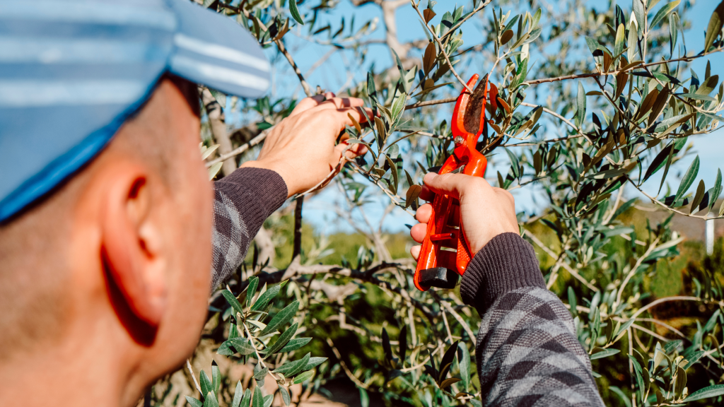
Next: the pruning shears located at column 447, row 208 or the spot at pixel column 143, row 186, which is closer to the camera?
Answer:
The spot at pixel column 143, row 186 is in front.
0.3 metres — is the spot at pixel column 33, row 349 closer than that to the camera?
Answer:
yes
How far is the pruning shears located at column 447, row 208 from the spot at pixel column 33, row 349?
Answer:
Just about 0.330 metres.
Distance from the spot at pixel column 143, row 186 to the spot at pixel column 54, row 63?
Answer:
Estimated: 0.058 metres.
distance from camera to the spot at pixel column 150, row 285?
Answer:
It's 0.205 metres away.
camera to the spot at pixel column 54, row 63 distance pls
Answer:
Somewhere near 0.188 metres.
